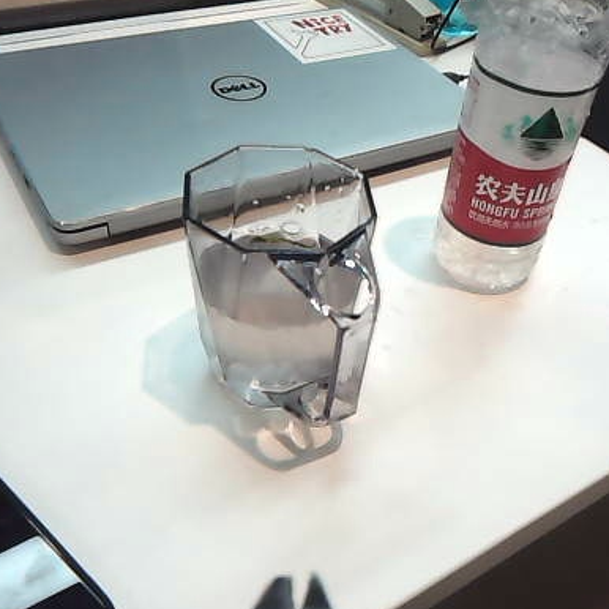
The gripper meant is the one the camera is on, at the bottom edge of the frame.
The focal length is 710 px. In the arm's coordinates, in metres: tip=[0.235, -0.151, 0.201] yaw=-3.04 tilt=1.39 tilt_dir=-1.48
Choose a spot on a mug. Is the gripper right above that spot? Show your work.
Mug: at (283, 294)
Spot straight below the gripper: below the image
Gap right in the image ≈ -0.020 m
Gap up in the image ≈ 0.171 m
Image right, in the arm's axes = (cos(yaw), sin(yaw)) = (cos(-3.04), sin(-3.04)) = (-0.995, -0.101)
Image up, in the arm's axes = (-sin(yaw), cos(yaw)) = (0.101, -0.995)
Move = gap right · image right + gap up · image up = -0.020 · (-0.995, -0.101) + 0.171 · (0.101, -0.995) = (0.037, -0.168) m
Goal = tip + move = (0.235, -0.151) + (0.037, -0.168) = (0.272, -0.319) m
Length of the move = √(0.037² + (-0.168)²) = 0.172 m
Lined up (within 0.02 m)? 0.172 ≥ 0.02, so no
